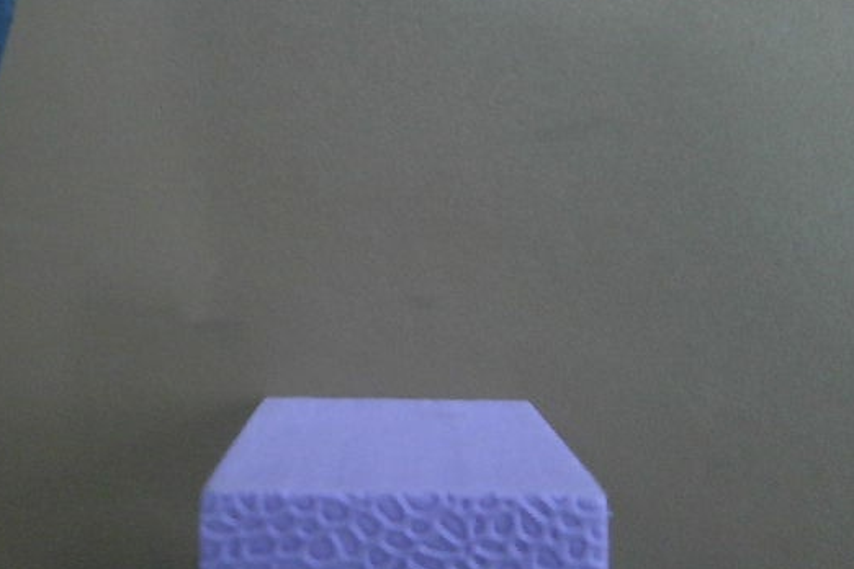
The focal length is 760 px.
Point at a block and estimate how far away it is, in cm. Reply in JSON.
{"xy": [332, 486], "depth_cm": 11.5}
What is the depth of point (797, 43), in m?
0.176
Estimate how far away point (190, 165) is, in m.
0.177
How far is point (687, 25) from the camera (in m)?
0.176
